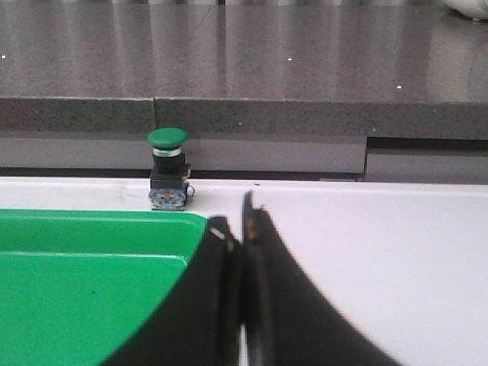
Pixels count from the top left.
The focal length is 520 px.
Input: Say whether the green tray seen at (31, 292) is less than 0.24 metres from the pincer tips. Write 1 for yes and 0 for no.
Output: 0
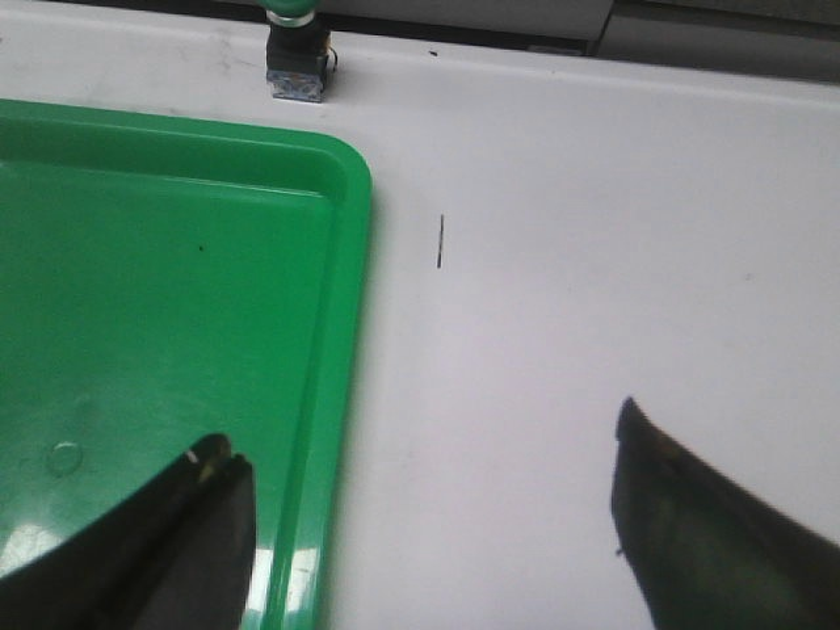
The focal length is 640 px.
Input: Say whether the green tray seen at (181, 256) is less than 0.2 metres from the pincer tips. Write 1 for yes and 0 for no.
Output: 0
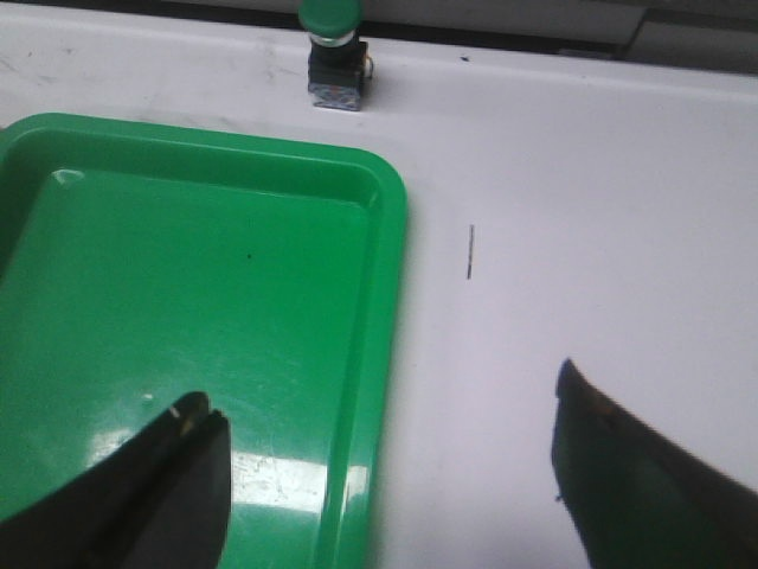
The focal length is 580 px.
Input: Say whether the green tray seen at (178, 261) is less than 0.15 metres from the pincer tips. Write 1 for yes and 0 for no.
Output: 0
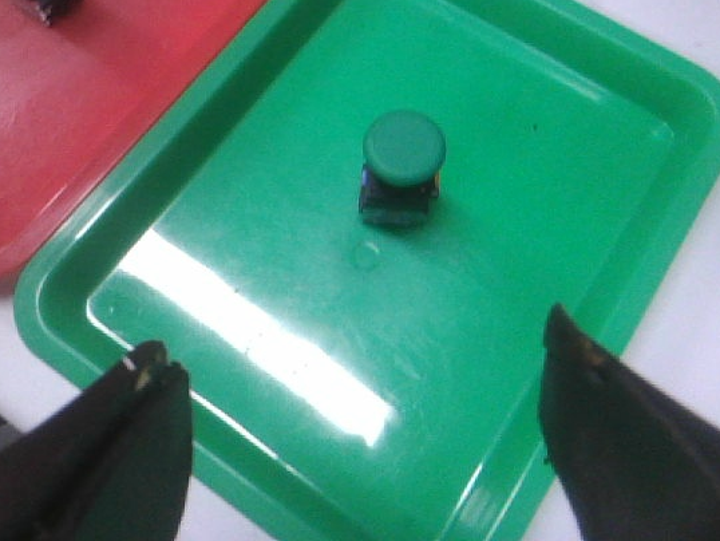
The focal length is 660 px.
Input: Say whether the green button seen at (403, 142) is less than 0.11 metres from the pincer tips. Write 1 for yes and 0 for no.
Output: 0
